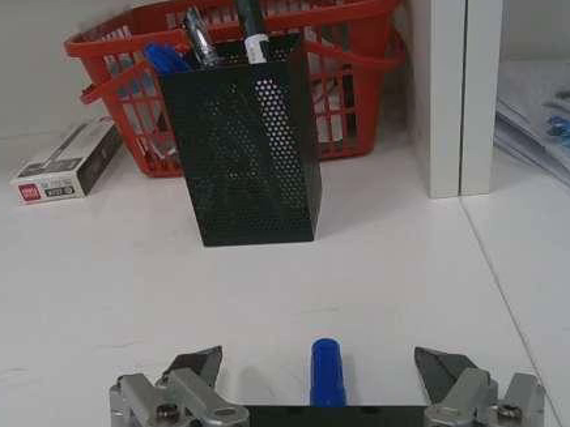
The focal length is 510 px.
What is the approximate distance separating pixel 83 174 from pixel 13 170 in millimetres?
120

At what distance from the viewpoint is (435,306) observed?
242mm

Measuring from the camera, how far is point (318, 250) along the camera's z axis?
29.9 centimetres

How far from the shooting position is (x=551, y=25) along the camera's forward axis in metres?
0.484

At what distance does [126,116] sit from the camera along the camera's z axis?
1.275ft

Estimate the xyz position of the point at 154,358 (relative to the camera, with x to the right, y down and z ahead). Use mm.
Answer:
(-62, 69, 239)

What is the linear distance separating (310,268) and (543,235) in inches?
5.12

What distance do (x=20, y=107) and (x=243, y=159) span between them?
0.397 m

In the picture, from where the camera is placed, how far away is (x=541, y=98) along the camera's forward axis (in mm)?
359

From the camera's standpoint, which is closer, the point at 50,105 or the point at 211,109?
the point at 211,109

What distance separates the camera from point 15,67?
544mm

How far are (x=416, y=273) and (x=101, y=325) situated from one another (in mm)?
168

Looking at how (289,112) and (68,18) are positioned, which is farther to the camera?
(68,18)

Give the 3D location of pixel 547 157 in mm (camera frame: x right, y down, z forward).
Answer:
(179, -38, 346)

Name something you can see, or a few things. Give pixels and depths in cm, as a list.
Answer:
- red basket (334, 18): 33.1 cm

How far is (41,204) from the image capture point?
0.414 m

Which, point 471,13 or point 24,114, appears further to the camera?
point 24,114

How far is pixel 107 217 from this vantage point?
0.375m
